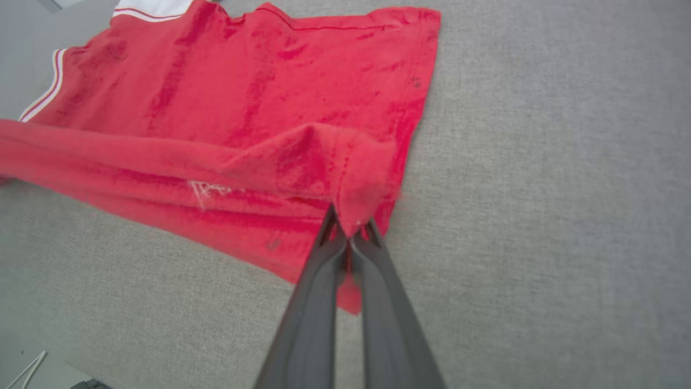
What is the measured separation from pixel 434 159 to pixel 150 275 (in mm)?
221

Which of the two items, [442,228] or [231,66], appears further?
[231,66]

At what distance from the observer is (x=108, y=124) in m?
0.245

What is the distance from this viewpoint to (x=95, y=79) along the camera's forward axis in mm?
272

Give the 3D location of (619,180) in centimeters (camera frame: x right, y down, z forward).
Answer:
(16.9, -0.5, 15.2)

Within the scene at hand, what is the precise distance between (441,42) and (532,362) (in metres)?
0.230

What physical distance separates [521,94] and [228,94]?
0.234 m

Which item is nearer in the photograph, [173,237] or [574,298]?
[574,298]

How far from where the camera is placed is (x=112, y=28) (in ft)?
0.965

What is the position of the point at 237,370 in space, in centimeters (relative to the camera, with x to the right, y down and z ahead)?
(-6.6, 11.4, 16.1)

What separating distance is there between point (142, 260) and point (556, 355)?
27.4cm

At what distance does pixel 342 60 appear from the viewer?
22.4 cm

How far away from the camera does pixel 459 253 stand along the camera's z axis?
0.154 m

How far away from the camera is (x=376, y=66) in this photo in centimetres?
21.3

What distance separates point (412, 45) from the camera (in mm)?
215

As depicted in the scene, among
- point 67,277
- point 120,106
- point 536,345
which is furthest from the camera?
point 120,106

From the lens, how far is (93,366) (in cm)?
18.1

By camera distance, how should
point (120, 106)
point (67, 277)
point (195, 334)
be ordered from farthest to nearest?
point (120, 106) → point (67, 277) → point (195, 334)

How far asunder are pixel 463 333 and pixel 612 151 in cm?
14.8

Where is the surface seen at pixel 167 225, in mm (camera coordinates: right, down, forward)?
(-132, 27, 195)

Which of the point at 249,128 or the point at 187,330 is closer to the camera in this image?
the point at 187,330

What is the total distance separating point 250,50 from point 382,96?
0.130 m

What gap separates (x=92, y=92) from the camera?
265mm
